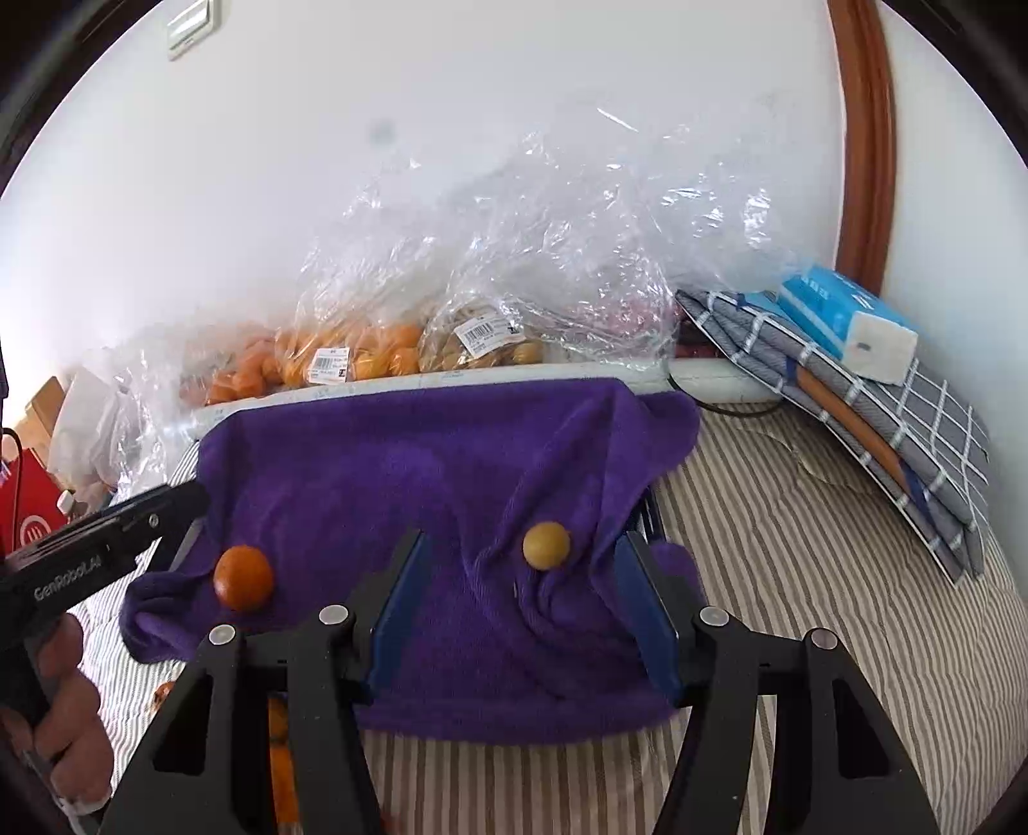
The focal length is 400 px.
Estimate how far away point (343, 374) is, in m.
0.335
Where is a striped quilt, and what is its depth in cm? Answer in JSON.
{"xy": [803, 514], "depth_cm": 20.3}
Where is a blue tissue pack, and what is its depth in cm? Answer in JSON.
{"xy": [847, 322], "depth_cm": 22.5}
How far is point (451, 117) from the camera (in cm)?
29.2
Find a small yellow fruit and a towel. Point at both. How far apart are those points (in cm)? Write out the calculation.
Small yellow fruit: pixel (546, 544), depth ≈ 18.8 cm
Towel: pixel (398, 474), depth ≈ 25.8 cm
Gap across the image ≈ 9.9 cm
Depth gap = 25.8 − 18.8 = 7.0 cm
Distance = √(gap across the image² + depth gap²) = √(9.9² + 7.0²) = 12.1 cm
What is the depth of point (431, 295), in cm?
35.7
